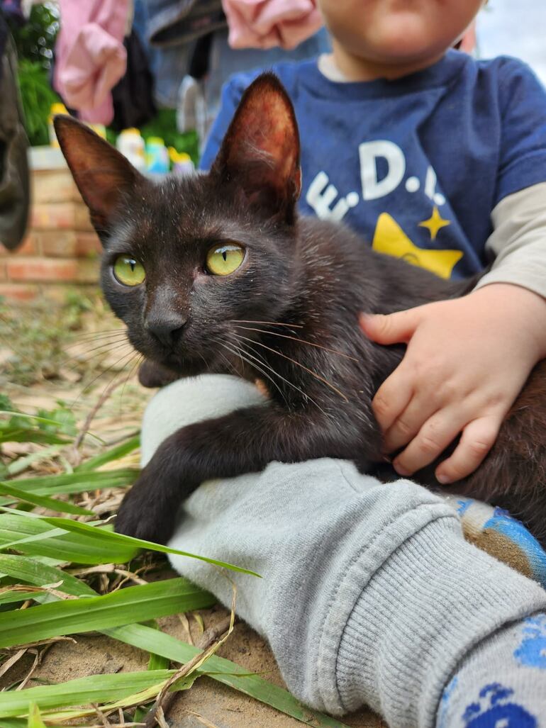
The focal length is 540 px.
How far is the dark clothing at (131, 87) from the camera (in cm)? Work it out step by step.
Endpoints: (133, 28), (129, 127)
Real size ~ 18.6 cm
Apparent size = sqrt((133 - 129)**2 + (127 - 28)**2) = 99 px
Depth = focal length * real size / apparent size = 540 * 18.6 / 99 = 101.5 cm
